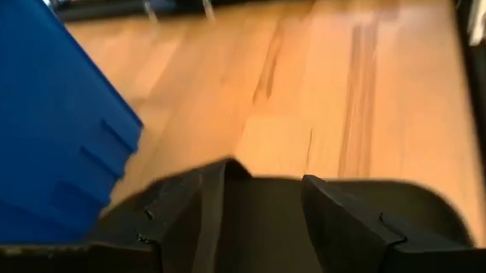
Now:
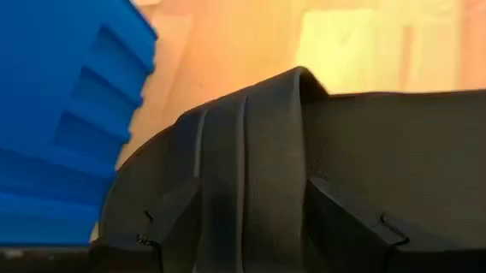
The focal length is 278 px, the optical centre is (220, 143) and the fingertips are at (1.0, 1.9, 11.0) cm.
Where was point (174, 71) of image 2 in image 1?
[152, 151]
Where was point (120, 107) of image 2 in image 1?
[103, 177]
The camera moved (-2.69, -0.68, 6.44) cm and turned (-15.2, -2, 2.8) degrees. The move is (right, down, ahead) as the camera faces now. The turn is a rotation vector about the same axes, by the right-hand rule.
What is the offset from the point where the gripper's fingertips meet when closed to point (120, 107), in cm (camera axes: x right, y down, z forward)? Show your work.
Match in image 1: (103, 177)
Lens distortion: small
Corrected for the turn = (103, 177) rotated by (15.2, 2, -2.8) degrees = (114, 108)
Shift in x = 114 − 120 = -6 px, too small to triangulate
Depth by eye ≈ 19.6 cm
Right of the camera = (x − centre x) × depth ÷ focal length = (120 − 220) × 19.6 ÷ 278 = -7.1 cm
Down from the camera = (y − centre y) × depth ÷ focal length = (107 − 143) × 19.6 ÷ 278 = -2.5 cm
From the fingertips = (right, down, depth) − fingertips = (-7.1, -2.5, 19.6) − (1.0, 1.9, 11.0) = (-8.1, -4.4, 8.6) cm
Between the fingers? no
